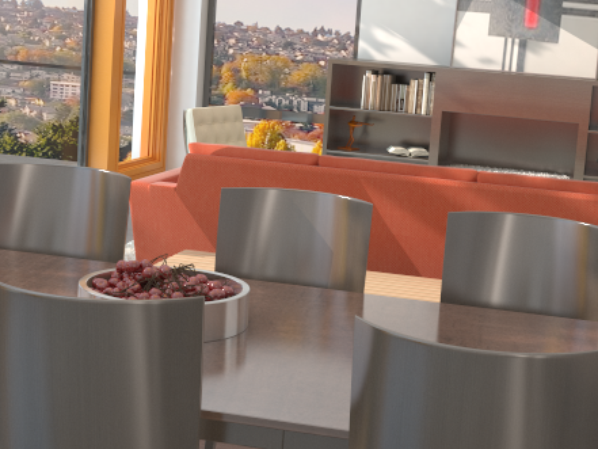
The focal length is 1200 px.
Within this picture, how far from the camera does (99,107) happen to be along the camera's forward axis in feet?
31.5

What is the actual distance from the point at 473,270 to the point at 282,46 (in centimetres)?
735

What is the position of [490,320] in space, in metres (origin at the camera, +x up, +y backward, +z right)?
(-0.27, -3.30, 0.53)

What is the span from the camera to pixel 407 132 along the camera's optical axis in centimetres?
1026

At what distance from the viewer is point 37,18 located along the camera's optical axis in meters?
8.67

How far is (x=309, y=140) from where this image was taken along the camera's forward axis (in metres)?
10.7

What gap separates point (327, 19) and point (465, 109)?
1698 mm

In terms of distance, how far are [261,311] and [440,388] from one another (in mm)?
1225

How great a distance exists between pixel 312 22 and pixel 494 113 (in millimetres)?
1998

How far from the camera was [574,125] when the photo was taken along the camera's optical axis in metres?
9.38

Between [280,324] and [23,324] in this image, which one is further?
[280,324]

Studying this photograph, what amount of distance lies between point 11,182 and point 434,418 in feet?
7.22

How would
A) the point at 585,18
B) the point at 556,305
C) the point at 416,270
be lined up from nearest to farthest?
the point at 556,305, the point at 416,270, the point at 585,18

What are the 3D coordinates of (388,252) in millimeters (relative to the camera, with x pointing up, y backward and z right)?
(-134, -5686, 425)

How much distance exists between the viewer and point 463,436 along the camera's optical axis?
209cm

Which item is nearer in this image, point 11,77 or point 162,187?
point 162,187

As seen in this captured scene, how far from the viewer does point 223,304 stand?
294 centimetres

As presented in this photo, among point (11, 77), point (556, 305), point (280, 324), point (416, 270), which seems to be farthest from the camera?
point (11, 77)

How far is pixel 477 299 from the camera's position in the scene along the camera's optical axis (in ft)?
11.7

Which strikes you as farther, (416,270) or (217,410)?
(416,270)

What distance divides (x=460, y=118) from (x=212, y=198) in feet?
13.8

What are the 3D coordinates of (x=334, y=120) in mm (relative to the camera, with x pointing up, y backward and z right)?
(878, -10082, 299)

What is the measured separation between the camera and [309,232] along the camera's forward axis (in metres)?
3.73
